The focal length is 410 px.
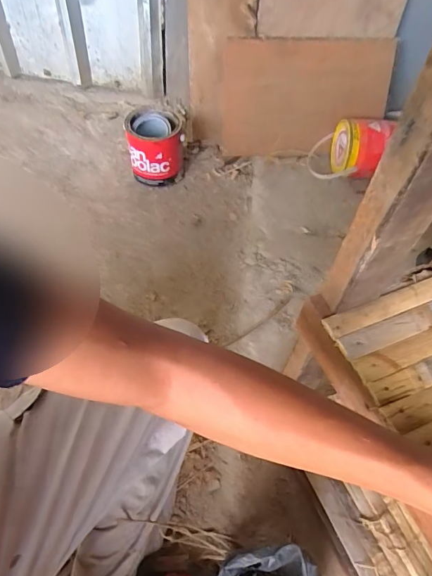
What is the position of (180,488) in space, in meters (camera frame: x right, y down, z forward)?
(-0.066, 0.371, 0.734)

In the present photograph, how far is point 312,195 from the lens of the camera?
1.204m

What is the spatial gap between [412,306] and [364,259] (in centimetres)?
12.6

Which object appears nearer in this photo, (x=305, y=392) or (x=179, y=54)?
(x=305, y=392)

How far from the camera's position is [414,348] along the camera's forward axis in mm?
432

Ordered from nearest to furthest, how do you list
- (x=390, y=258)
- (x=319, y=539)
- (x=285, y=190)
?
(x=390, y=258) → (x=319, y=539) → (x=285, y=190)

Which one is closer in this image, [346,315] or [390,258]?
[390,258]

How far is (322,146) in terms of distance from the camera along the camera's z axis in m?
1.213

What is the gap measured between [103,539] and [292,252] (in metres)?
0.756

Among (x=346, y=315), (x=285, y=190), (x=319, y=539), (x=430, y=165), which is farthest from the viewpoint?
(x=285, y=190)

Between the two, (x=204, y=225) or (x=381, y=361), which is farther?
(x=204, y=225)

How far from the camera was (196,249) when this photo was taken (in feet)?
3.534

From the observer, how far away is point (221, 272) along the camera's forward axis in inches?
40.64

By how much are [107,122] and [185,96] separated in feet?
0.879

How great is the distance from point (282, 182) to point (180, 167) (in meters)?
0.303

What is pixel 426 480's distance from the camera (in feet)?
0.987

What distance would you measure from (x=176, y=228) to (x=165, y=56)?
59.6cm

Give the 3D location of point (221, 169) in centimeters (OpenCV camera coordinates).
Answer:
(1.5, -35.0, 125.1)

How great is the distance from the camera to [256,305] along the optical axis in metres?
0.970

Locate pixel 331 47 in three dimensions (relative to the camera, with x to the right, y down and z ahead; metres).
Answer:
(0.314, -0.654, 1.175)

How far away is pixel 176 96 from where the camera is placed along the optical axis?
1.393 meters

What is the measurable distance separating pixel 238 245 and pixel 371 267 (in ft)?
2.278

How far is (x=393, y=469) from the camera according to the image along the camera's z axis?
301mm
